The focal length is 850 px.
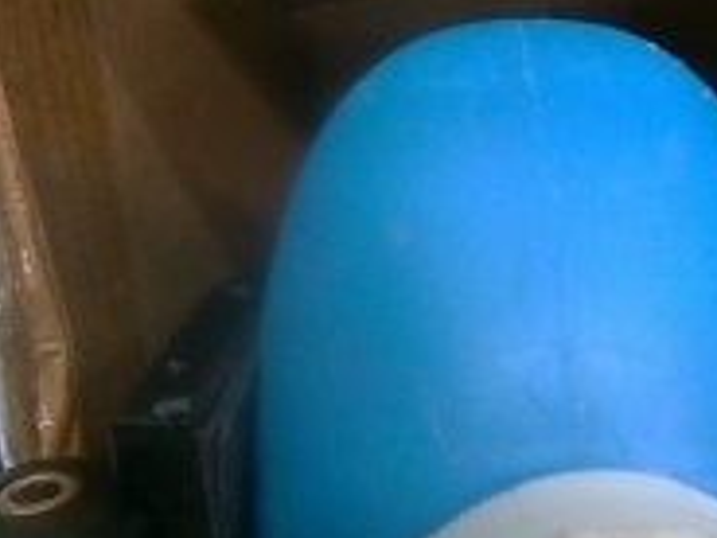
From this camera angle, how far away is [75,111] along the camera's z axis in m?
0.094

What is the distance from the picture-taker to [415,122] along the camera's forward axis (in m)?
0.079

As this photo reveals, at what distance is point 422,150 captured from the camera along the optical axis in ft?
0.251

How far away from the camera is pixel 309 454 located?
0.237ft

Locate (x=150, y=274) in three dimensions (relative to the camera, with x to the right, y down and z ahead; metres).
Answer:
(-0.021, 0.001, 0.091)

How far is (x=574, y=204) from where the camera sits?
2.81 inches

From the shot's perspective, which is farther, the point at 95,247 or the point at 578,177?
the point at 95,247

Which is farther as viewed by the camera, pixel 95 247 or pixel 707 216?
pixel 95 247

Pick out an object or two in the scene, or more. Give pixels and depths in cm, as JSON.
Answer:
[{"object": "open cardboard box", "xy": [64, 99], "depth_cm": 9.1}, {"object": "blue bottle", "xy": [555, 239], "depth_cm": 7.0}]

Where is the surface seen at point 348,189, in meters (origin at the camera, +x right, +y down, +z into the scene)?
(-0.001, -0.007, 0.079)

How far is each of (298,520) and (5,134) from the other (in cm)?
4.3

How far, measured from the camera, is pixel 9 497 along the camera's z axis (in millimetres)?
67

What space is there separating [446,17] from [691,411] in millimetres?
177

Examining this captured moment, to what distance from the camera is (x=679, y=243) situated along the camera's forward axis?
0.070 meters

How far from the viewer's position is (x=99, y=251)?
0.087 metres

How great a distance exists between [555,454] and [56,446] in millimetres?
41

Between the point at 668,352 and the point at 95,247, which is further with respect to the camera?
the point at 95,247
